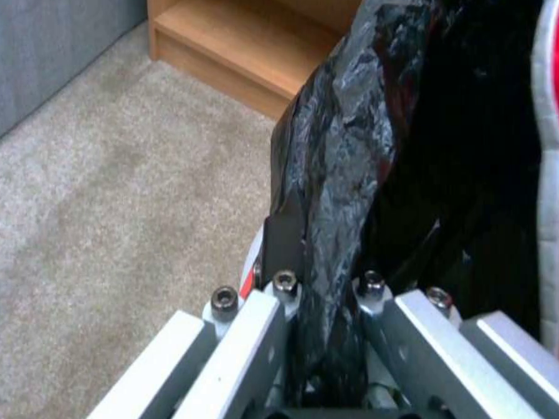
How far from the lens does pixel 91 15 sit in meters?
0.534

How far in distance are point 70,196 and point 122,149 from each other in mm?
97

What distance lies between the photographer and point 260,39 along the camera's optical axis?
0.641 metres

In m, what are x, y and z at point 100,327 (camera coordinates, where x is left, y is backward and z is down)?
(0.208, -0.350, 0.102)

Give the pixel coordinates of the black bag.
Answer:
(356, 140)

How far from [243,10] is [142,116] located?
0.309 metres

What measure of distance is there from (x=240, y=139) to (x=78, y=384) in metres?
0.374

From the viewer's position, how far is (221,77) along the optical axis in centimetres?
60.9

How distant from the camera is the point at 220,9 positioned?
66.5 cm

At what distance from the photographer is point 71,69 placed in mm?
524

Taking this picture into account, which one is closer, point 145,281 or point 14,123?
point 145,281

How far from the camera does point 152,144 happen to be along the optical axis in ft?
1.681

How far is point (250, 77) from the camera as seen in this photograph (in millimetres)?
581

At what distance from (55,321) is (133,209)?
0.472 feet

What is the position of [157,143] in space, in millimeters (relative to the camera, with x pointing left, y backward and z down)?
(207, -517, -85)

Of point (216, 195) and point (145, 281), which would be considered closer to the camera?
point (145, 281)

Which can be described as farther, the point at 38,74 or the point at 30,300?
the point at 38,74

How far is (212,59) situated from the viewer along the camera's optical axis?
595 mm
